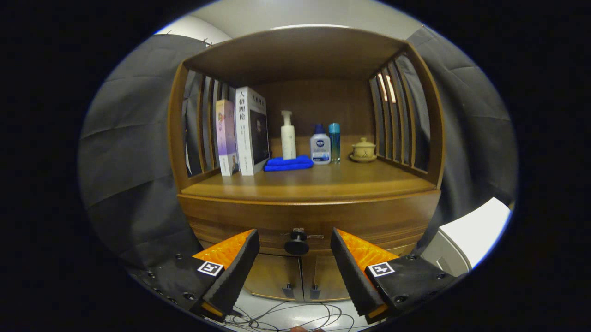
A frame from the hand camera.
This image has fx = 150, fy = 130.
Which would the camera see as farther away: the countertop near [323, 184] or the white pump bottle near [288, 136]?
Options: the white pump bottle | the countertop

the white pump bottle

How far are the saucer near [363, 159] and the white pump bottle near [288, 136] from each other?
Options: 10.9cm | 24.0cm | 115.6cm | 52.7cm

24.0cm

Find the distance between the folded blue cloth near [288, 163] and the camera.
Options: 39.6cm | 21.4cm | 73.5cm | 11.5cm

39.6cm

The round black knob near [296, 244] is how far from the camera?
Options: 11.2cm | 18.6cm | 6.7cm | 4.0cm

18.6cm

